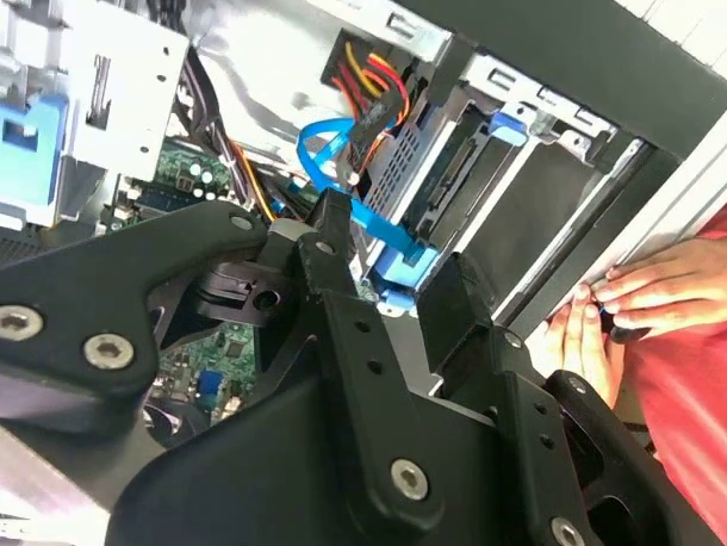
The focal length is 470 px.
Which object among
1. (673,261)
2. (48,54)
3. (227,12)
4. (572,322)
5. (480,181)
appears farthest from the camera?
(572,322)

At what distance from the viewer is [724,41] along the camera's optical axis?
0.375 m

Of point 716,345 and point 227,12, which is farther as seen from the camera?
point 716,345

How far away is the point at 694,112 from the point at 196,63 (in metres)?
0.222

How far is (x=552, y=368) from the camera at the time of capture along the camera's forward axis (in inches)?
21.71

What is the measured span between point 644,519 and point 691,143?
0.634ft

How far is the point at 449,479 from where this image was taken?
0.251 feet

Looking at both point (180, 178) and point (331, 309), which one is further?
point (180, 178)

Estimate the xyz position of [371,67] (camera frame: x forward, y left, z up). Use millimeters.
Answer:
(241, -4, 105)

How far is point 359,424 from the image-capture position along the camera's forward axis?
7.0 cm

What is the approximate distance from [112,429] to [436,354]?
96 millimetres

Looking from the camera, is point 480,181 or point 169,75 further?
point 480,181

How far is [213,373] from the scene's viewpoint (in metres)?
0.480

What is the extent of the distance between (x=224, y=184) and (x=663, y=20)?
35.8 centimetres

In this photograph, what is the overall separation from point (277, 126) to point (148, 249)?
29.3 centimetres

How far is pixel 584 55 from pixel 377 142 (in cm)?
13.5

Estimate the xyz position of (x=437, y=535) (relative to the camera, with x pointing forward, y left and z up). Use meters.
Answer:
(0.067, -0.011, -0.037)

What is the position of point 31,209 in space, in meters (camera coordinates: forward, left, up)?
(0.196, 0.140, 0.027)

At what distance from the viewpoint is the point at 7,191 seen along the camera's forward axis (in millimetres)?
182

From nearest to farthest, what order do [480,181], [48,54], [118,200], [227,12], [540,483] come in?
[540,483] → [48,54] → [480,181] → [227,12] → [118,200]

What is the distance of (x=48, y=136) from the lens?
171mm

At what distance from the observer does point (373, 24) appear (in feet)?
0.556

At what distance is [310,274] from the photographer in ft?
0.346
